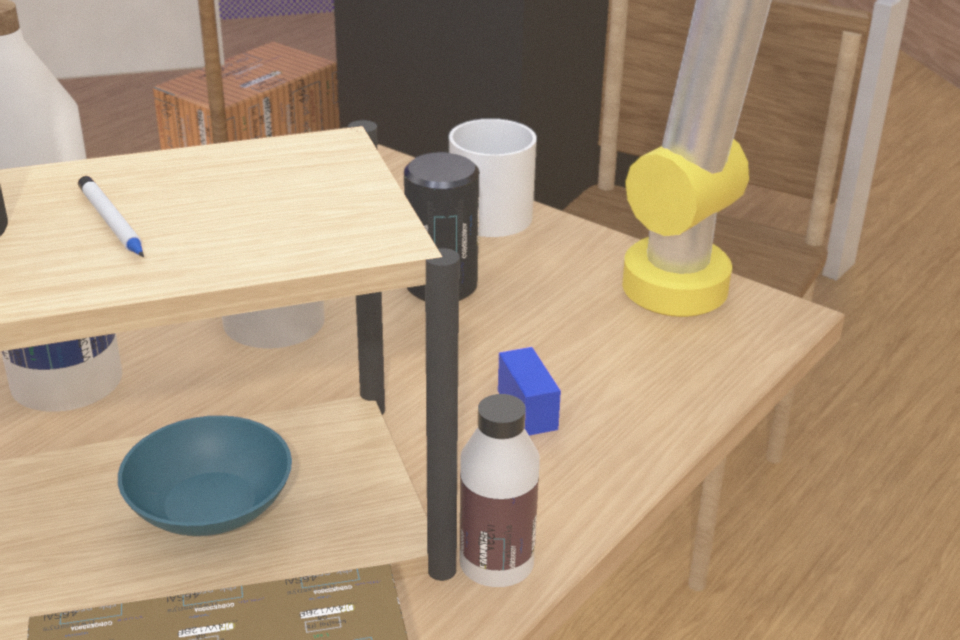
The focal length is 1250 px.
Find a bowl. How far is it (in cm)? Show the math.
Position in the image: (205, 474)
Edges: (117, 475), (288, 475)
Span in pixels = 288 - 117 = 171 px
Actual span ≈ 11.4 cm
Depth = focal length × actual span / span in pixels = 1250 × 11.4 / 171 = 83.3 cm
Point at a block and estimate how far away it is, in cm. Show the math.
Position in the image: (530, 388)
Edges: (504, 352), (555, 430)
Span in pixels = √((555 - 504)² + (430 - 352)²) = 93 px
Actual span ≈ 7.4 cm
Depth = focal length × actual span / span in pixels = 1250 × 7.4 / 93 = 99.5 cm
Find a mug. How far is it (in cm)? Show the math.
Position in the image: (500, 172)
Edges: (492, 119), (492, 236)
Span in pixels = 236 - 119 = 117 px
Actual span ≈ 12.2 cm
Depth = focal length × actual span / span in pixels = 1250 × 12.2 / 117 = 130.3 cm
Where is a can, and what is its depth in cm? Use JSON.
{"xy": [447, 210], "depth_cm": 107.0}
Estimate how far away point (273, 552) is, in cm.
83.1
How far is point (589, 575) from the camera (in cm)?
84.9
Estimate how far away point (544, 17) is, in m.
2.241
